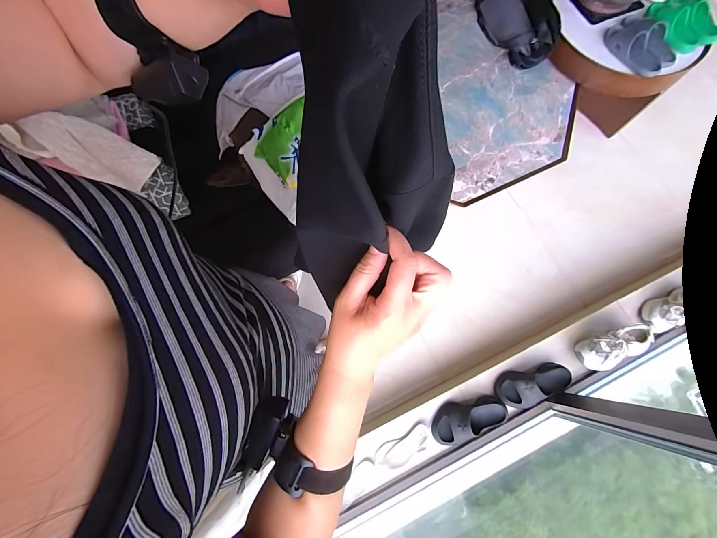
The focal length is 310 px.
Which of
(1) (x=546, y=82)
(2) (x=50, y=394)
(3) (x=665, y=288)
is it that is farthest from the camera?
(1) (x=546, y=82)

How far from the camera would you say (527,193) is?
149.3 centimetres

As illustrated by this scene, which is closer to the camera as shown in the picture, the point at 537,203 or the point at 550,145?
the point at 550,145

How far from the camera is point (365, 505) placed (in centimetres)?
103.9

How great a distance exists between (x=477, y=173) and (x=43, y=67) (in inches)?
50.98

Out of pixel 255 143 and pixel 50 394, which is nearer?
pixel 50 394

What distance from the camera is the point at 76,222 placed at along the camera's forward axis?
0.192 metres

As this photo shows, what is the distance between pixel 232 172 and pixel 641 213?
206.9cm

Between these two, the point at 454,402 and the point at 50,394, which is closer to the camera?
the point at 50,394

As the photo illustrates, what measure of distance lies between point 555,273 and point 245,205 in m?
1.441

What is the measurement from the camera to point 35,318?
16.0 cm

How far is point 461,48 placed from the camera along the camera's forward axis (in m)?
1.455

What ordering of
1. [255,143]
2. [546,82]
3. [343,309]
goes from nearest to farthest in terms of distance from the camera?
[343,309]
[255,143]
[546,82]

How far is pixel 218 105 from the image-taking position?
0.929m

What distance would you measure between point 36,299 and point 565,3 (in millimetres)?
2060

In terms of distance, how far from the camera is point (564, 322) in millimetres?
1429

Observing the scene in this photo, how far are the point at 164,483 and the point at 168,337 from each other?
0.085m

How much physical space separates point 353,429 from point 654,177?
2.302 metres

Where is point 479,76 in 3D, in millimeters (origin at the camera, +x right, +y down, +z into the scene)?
(555, -885, 1427)

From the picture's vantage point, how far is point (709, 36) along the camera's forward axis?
4.254 feet

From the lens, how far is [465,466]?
3.563ft

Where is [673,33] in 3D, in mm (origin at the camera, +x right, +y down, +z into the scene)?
(1333, -997, 1316)

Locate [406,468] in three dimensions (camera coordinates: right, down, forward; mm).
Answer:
(165, 685, 1070)
